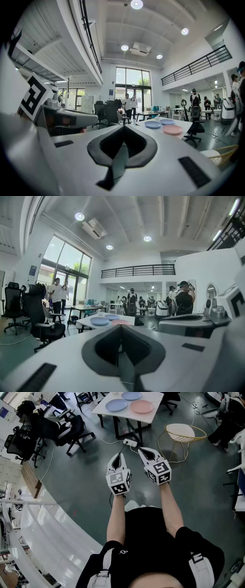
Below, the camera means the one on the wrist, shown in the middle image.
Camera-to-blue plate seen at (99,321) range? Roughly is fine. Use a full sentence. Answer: The distance from the camera to the blue plate seen at (99,321) comes out to 0.9m.
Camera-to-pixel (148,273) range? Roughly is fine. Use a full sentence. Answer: The distance from the camera to pixel (148,273) comes out to 4.8m.
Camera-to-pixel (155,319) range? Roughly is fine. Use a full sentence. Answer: The distance from the camera to pixel (155,319) comes out to 3.7m.
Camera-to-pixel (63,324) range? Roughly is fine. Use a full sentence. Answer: The distance from the camera to pixel (63,324) comes out to 1.0m.
